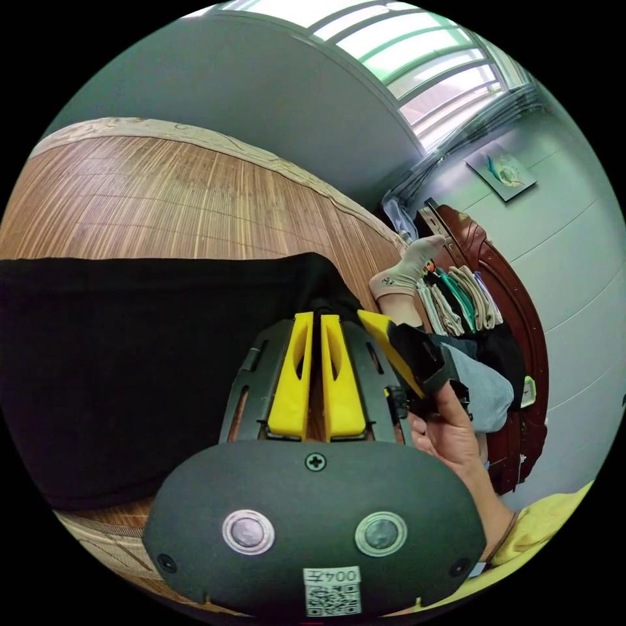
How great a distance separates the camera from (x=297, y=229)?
42.3 centimetres

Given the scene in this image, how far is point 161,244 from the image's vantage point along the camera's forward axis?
0.20 meters

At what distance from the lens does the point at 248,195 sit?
0.36 metres

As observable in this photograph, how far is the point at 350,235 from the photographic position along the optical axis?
24.53 inches

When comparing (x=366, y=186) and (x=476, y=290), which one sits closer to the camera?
(x=476, y=290)

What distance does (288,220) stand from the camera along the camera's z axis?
1.360 ft

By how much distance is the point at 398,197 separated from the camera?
1490 mm

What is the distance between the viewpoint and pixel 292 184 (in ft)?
1.68

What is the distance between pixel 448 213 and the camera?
1281mm

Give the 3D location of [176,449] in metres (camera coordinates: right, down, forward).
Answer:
(-0.141, 0.133, 0.125)

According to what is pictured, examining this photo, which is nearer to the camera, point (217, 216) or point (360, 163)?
point (217, 216)

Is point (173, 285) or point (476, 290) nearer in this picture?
point (173, 285)

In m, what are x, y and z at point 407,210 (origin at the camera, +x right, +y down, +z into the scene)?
(0.957, -1.109, 1.552)

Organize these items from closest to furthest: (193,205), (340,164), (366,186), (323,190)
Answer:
(193,205) < (323,190) < (340,164) < (366,186)

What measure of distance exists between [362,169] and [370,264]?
4.368 ft

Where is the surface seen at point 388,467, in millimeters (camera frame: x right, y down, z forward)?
(23, 46, 43)

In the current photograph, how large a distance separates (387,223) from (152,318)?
5.686 feet

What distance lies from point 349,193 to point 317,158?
51.7 centimetres

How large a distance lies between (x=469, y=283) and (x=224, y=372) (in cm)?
110.0

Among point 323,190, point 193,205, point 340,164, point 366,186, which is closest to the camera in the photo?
point 193,205

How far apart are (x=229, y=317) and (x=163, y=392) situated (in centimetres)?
12.3

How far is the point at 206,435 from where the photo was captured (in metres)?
0.15

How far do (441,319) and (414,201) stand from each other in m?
1.47
